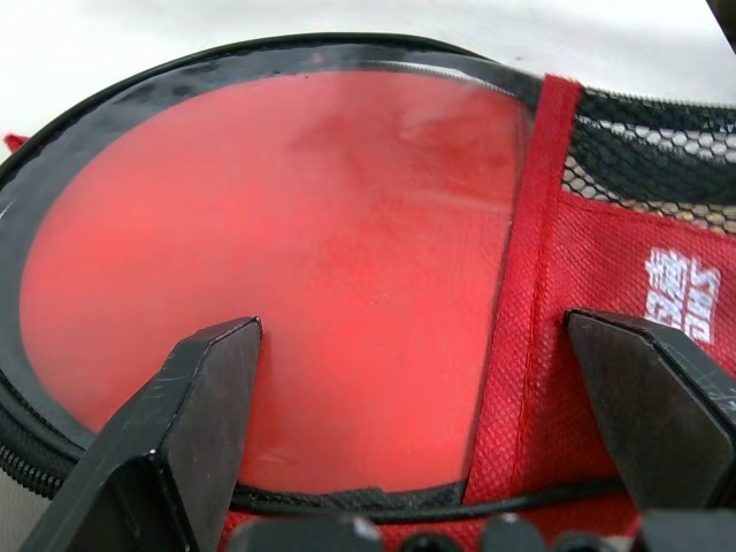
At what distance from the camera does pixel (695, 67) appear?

18.7 cm, roughly.

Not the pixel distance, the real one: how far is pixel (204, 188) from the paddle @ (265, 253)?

Straight line: 3.1 cm.

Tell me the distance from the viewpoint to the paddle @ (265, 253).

Roughly 11.6 cm from the viewpoint.

